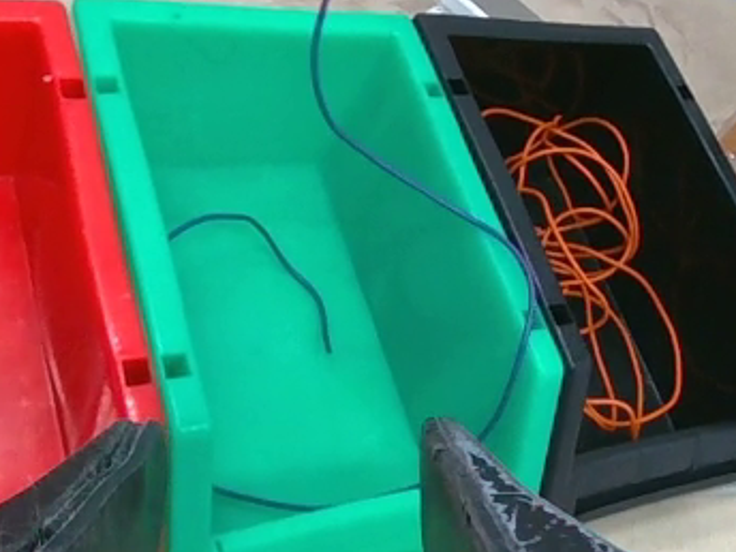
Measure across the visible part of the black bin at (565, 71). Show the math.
True size: about 18.1 cm
Edge pixels: (579, 27), (701, 486)
Apparent size = sqrt((701 - 579)^2 + (486 - 27)^2) = 475 px
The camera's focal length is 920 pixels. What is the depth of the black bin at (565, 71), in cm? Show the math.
Distance from the camera = focal length * true size / apparent size = 920 * 18.1 / 475 = 35.1 cm
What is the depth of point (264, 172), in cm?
36.8
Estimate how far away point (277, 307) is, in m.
0.340
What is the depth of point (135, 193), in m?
0.248
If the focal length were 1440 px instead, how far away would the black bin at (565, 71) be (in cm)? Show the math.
Distance from the camera = focal length * true size / apparent size = 1440 * 18.1 / 475 = 54.9 cm
